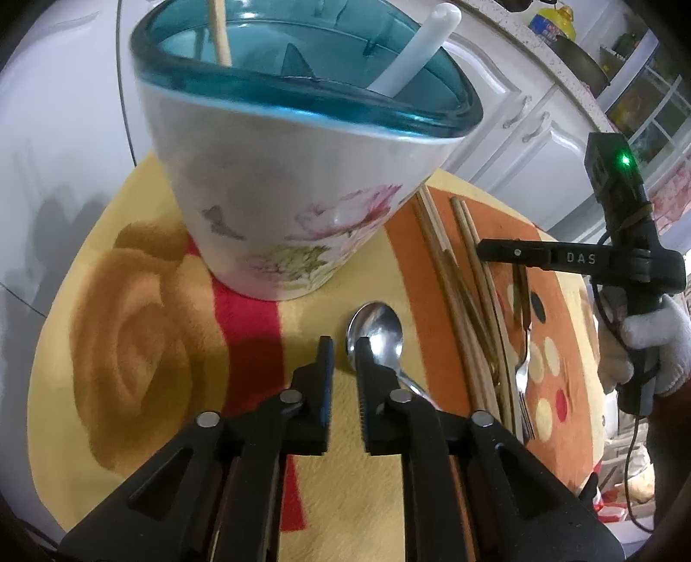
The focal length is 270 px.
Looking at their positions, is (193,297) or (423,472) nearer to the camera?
(423,472)

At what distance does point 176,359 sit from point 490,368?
195 millimetres

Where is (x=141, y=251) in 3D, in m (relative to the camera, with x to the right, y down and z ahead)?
(-0.121, -0.019, 0.126)

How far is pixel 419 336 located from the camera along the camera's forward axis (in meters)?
0.160

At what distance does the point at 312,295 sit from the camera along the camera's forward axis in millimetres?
150

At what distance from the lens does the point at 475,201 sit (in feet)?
0.847

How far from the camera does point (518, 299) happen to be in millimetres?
213

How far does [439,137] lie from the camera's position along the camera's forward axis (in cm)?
5.2

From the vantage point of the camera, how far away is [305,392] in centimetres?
8.2

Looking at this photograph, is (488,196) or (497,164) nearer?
(488,196)

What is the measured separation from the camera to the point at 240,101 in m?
0.035

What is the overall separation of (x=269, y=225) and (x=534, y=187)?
2.701ft

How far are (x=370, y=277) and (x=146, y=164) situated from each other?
0.195 meters

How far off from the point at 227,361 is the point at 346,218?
93 millimetres

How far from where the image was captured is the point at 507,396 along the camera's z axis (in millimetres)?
151

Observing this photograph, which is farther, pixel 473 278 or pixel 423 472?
pixel 473 278

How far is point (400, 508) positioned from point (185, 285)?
173 mm

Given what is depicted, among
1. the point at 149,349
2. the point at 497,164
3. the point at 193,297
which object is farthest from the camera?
the point at 497,164

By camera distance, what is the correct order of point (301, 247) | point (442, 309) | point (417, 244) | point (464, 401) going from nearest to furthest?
point (301, 247), point (464, 401), point (442, 309), point (417, 244)

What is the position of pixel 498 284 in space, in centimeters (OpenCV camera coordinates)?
(14.0, 0.1, 20.9)

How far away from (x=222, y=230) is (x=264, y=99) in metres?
0.049

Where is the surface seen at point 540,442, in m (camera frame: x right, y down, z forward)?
(0.173, 0.139, 0.152)

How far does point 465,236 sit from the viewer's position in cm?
21.6
